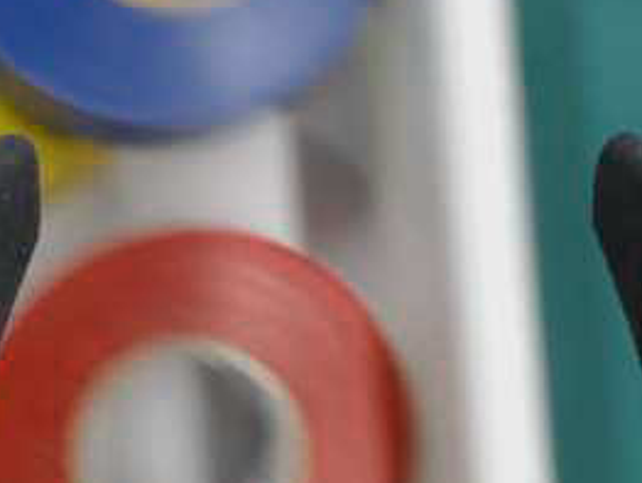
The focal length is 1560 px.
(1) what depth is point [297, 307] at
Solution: 25.3 cm.
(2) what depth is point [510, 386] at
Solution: 23.5 cm.
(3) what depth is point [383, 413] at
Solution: 25.5 cm.
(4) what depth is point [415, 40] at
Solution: 25.3 cm.
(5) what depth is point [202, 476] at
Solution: 28.1 cm.
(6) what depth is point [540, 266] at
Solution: 27.5 cm.
